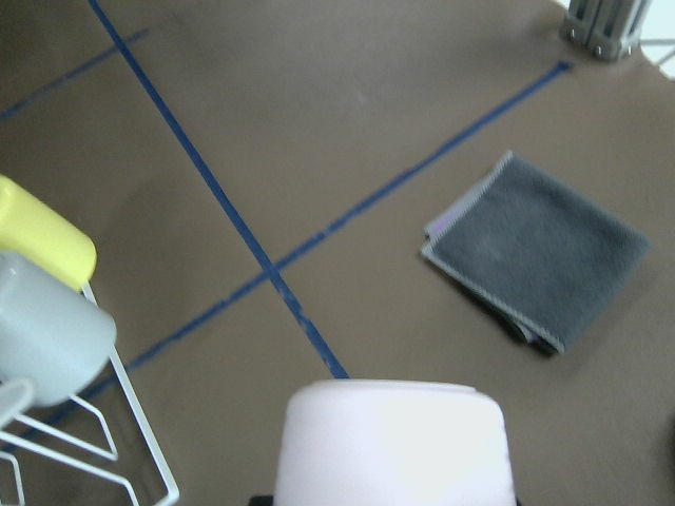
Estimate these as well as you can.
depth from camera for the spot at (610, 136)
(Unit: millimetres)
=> Roughly 433mm.
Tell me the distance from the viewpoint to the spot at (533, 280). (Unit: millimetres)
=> Roughly 373mm.
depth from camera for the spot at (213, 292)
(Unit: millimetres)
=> Roughly 432mm.
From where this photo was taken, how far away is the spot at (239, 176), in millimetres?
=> Roughly 488mm.
